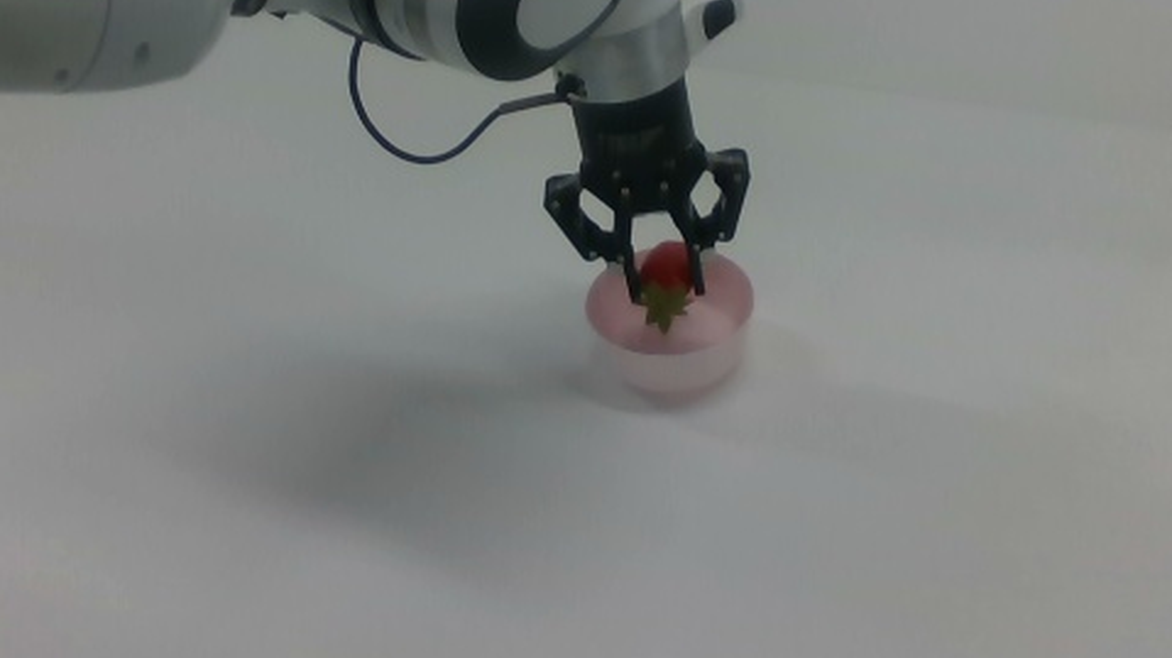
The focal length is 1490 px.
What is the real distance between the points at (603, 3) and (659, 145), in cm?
13.2
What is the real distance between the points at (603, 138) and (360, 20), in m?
0.171
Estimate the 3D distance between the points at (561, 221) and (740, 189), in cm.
11.9
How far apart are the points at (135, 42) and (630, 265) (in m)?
0.454
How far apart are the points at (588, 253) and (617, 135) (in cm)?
11.2
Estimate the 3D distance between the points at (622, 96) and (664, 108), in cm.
3.4
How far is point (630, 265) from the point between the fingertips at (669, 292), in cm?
4.3
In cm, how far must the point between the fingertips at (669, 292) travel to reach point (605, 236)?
6.3
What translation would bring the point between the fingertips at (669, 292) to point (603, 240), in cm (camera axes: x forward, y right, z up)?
-2.3, -4.7, 3.7
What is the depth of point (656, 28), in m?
0.880
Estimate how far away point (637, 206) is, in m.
0.976
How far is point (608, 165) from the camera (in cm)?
93.4
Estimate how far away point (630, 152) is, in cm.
92.3
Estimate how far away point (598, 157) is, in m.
0.935
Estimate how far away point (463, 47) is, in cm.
79.8
